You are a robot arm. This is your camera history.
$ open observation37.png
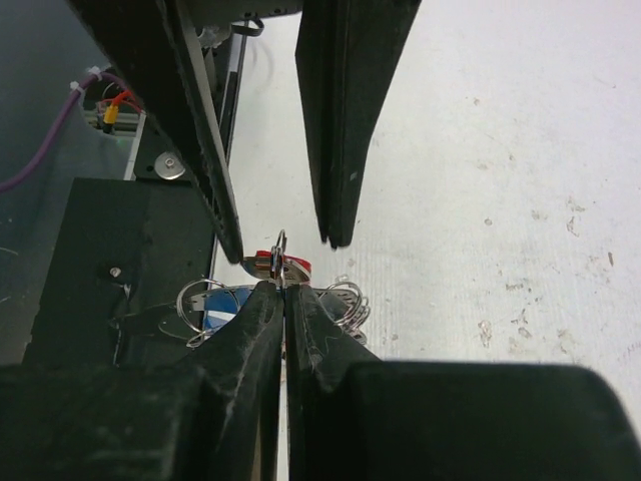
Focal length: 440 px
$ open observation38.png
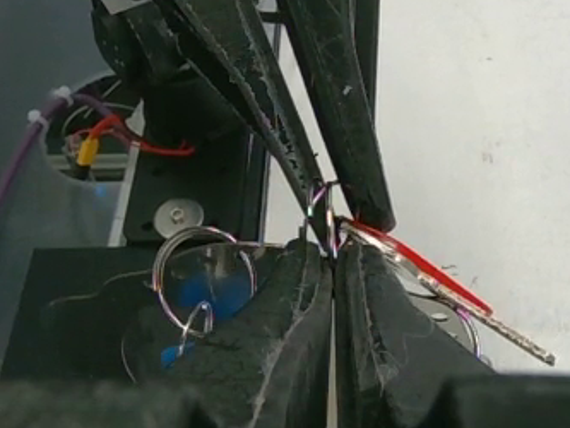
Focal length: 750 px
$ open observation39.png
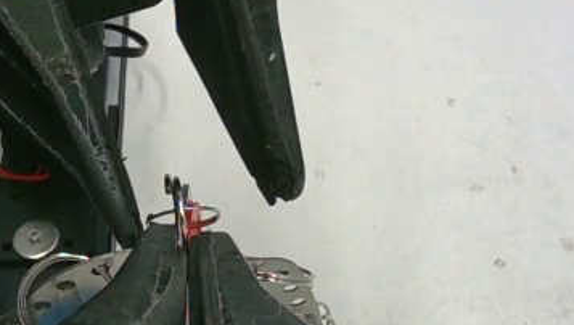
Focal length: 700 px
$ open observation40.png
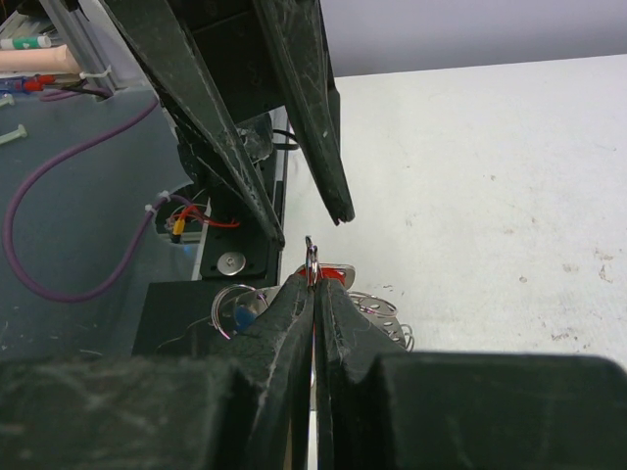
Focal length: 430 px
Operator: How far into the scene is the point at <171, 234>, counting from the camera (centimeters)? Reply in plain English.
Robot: 48.3cm.
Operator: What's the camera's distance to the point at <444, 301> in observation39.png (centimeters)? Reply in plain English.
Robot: I'd estimate 42.9cm.
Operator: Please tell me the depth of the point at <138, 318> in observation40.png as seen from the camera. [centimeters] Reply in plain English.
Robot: Close to 43.0cm.
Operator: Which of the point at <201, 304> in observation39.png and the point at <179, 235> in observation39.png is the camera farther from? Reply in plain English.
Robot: The point at <179, 235> in observation39.png is more distant.
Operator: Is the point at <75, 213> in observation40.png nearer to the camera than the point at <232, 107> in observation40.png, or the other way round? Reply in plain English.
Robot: Pretty sure it's the point at <232, 107> in observation40.png.
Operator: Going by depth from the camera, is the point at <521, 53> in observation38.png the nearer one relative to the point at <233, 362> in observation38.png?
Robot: no
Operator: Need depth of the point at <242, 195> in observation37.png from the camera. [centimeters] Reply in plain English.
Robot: Its depth is about 39.0cm.
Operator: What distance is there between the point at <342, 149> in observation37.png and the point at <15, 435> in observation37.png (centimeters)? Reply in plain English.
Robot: approx 9.7cm
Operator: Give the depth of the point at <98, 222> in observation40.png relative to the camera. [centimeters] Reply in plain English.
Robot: I'd say 51.4cm.
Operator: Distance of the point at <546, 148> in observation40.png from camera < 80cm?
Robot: yes
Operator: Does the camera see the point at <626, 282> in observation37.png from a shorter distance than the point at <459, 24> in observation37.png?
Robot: yes
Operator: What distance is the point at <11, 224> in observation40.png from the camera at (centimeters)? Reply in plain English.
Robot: I'd say 52.1cm.
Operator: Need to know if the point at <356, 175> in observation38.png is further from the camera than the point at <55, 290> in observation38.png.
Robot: no
